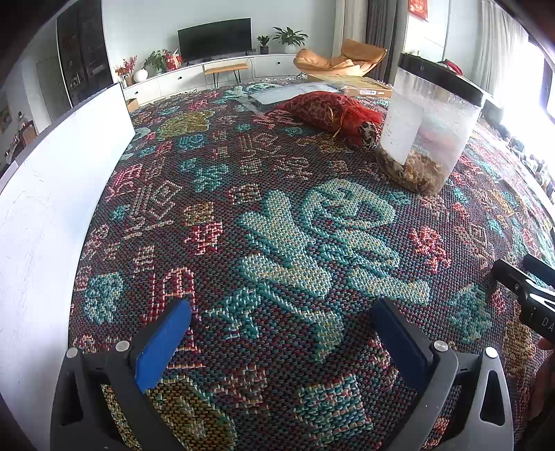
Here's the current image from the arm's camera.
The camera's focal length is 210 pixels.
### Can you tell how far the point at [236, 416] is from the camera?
0.079 m.

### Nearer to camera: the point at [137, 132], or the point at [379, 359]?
The point at [379, 359].

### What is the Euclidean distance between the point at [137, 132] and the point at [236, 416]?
0.406 m.

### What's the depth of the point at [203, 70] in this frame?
1.844 m.

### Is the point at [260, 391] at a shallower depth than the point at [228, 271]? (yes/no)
Yes.

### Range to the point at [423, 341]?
0.065 m.

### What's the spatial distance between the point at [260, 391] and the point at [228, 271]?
0.074 m.

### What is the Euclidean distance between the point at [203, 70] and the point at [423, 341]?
2.884 m.

